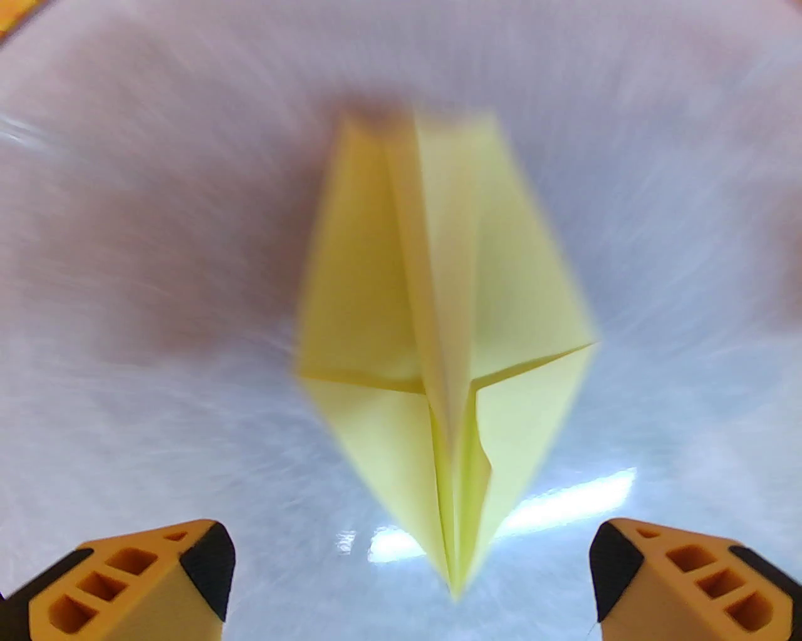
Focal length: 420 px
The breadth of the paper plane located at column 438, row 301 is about 11.8 centimeters.
